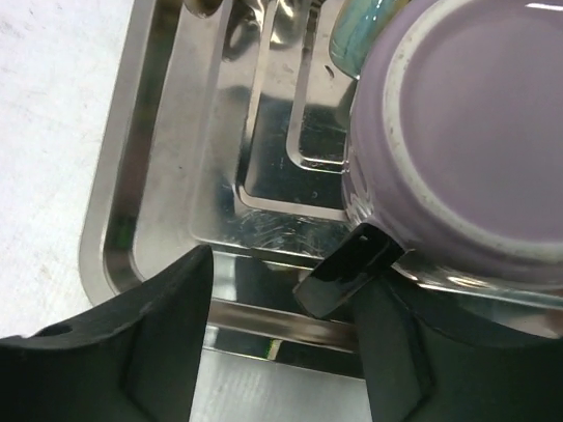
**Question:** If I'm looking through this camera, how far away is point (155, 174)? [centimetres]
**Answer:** 19.4 cm or so.

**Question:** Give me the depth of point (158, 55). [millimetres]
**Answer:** It's about 200 mm away.

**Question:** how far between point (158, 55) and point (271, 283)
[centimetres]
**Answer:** Best guess: 12.4 cm.

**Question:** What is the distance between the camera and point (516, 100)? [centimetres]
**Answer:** 9.5 cm, roughly.

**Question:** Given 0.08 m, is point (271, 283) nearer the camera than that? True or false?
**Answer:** False

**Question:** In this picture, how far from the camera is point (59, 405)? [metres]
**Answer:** That's 0.056 m.

